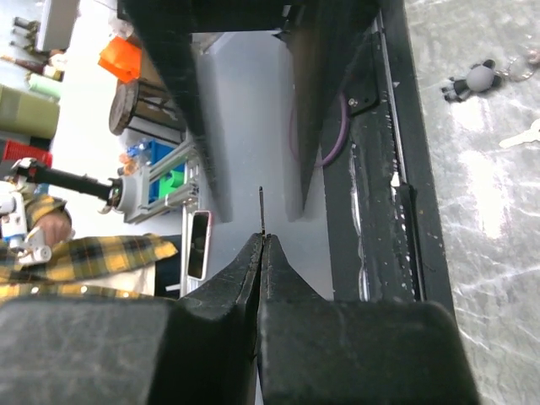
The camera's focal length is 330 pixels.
[INFO] the spot at pixel (485,88)/the spot at pixel (138,99) farther from lens: The spot at pixel (138,99)
[INFO] camera range to the spot at pixel (495,301): 32.4 cm
[INFO] farther target (the spot at pixel (58,87), the spot at pixel (298,392)): The spot at pixel (58,87)
[INFO] closer: the spot at pixel (116,134) or the spot at pixel (143,225): The spot at pixel (143,225)
